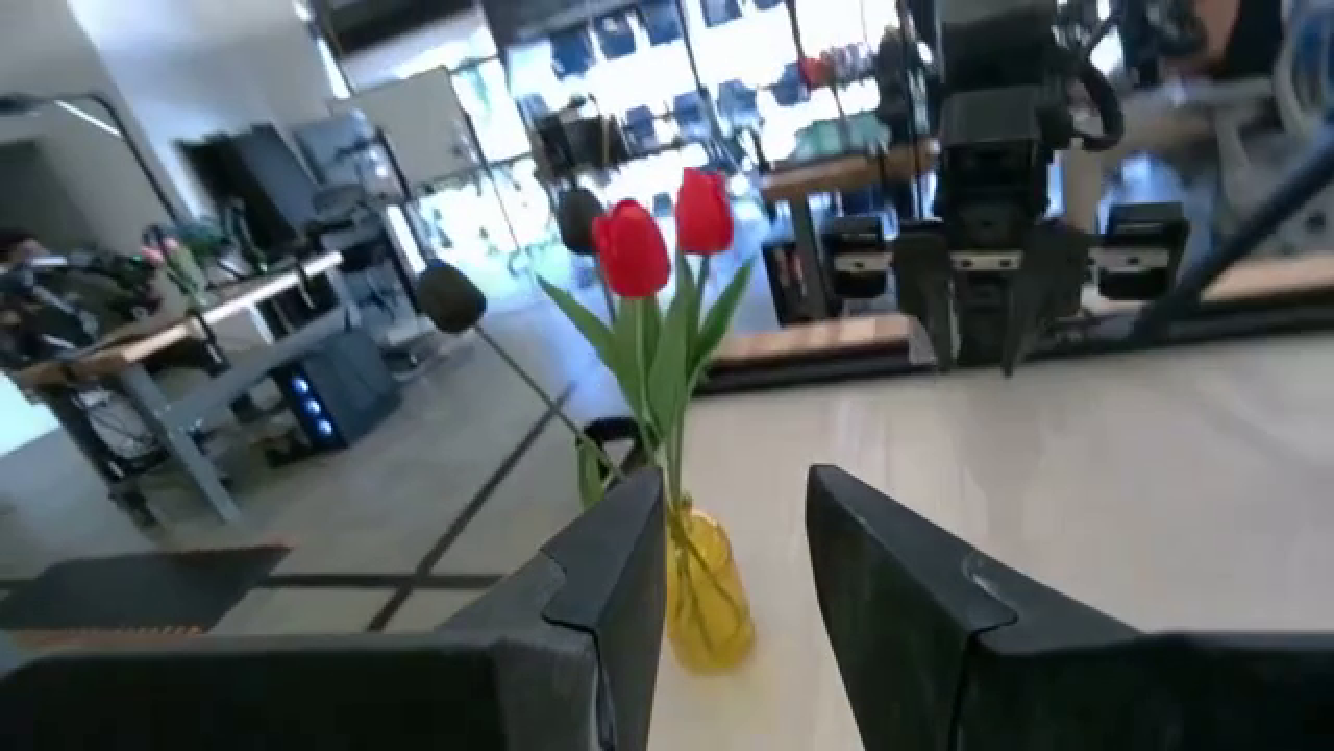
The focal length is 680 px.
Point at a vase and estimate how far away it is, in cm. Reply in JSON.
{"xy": [711, 626], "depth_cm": 46.9}
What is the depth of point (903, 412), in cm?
71.1
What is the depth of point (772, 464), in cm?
69.5
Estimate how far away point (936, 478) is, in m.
0.602
